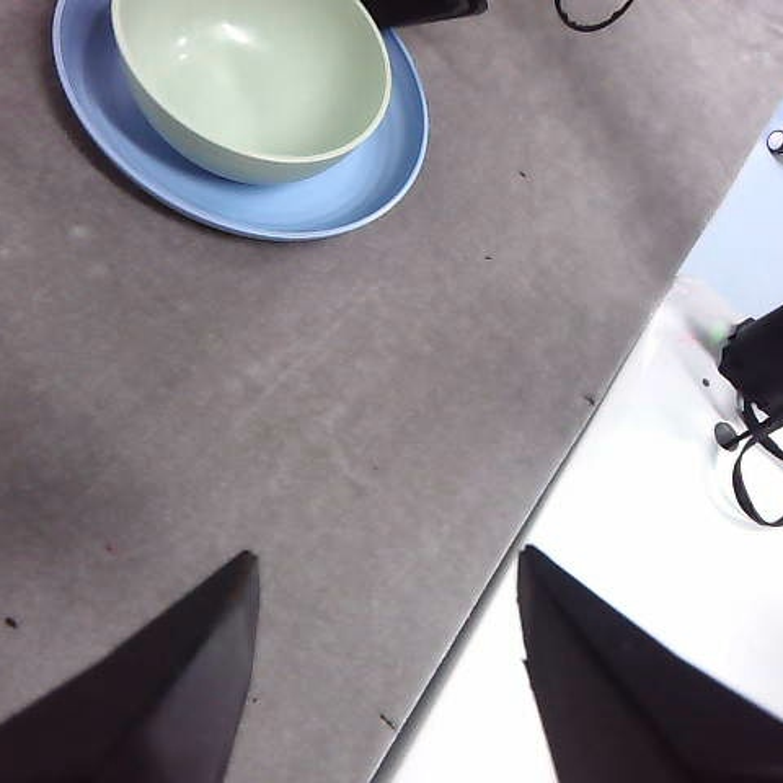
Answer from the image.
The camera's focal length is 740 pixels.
> Figure out the three-component gripper-frame offset to the blue plate @ 348,183. Answer in a sentence.
Seen from the gripper's frame, the fingertips reach the blue plate @ 348,183 by moving 2.5 centimeters to the left, 3.5 centimeters up and 33.6 centimeters forward.
> how much left or right till im lined up with the green bowl @ 252,74
Answer in a sentence.
Measured sideways from the fingers, the position of the green bowl @ 252,74 is 8.1 centimeters to the left.
> Which way in the onboard image, up or down, gets the tool pointing at the green bowl @ 252,74? Answer in a sentence.
In the camera picture, the jaws need to travel toward the green bowl @ 252,74 by going up.
